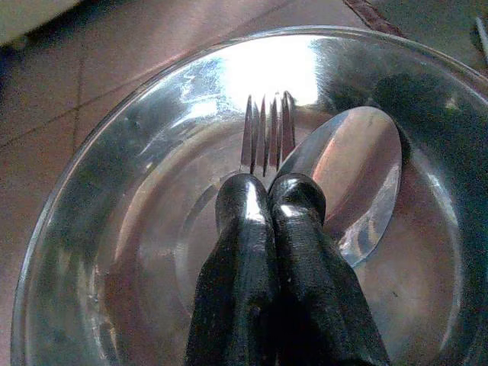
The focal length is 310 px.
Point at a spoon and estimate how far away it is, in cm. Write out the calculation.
Position in the image: (354, 172)
Edges: (319, 128), (390, 216)
Span in the image = sqrt((390 - 319)^2 + (216 - 128)^2) = 113 px
Actual span ≈ 4.2 cm
Distance from the camera = focal length * actual span / span in the image = 310 * 4.2 / 113 = 11.5 cm
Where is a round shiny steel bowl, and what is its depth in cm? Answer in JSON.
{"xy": [115, 191], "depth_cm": 14.6}
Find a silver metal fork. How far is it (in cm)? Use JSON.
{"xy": [268, 134], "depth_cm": 14.2}
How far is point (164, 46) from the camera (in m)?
0.213
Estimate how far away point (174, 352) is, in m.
0.114
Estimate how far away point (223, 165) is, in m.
0.147
